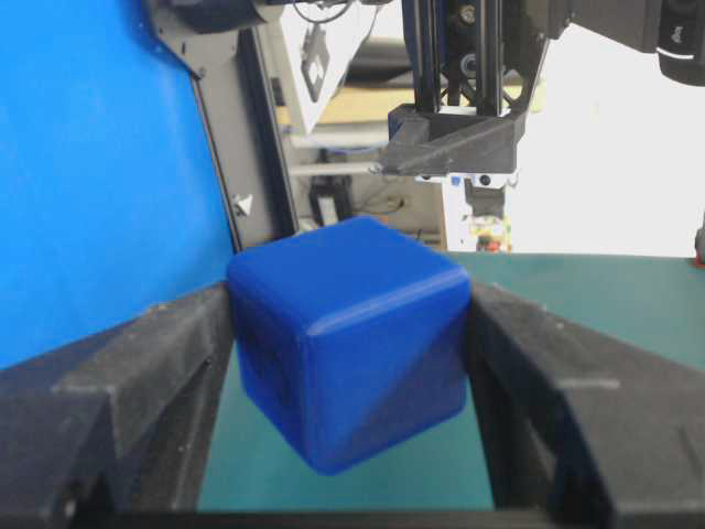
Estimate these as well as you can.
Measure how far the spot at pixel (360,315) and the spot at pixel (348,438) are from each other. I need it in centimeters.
approximately 2.7 cm
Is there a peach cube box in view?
nope
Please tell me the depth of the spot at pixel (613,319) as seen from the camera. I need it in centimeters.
approximately 72.7 cm
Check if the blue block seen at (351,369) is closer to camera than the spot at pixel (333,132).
yep
